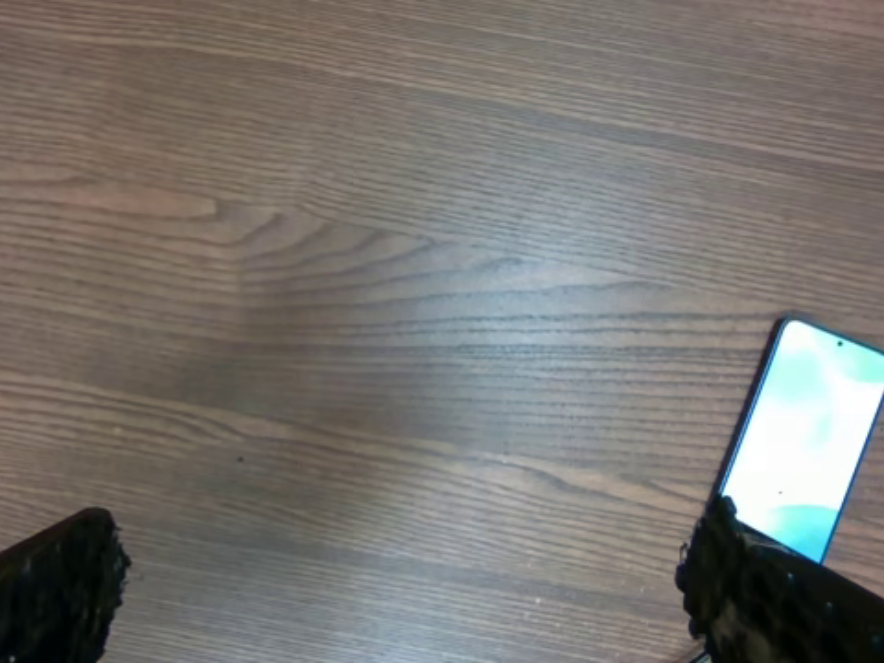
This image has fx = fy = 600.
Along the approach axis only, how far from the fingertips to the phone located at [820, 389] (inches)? 9.4 in.
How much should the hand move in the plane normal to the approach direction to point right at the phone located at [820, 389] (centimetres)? 24.8 cm right and 11.8 cm down.
